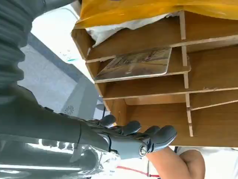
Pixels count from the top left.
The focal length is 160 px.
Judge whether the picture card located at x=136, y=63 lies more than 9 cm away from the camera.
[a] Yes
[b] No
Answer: a
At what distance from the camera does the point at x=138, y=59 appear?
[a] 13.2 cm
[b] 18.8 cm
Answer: a
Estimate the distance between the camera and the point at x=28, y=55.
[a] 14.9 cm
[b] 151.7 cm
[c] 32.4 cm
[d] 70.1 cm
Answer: b
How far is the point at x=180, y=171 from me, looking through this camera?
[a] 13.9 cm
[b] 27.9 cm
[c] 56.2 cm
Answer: c
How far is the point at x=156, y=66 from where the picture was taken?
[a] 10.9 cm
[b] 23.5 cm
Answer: a
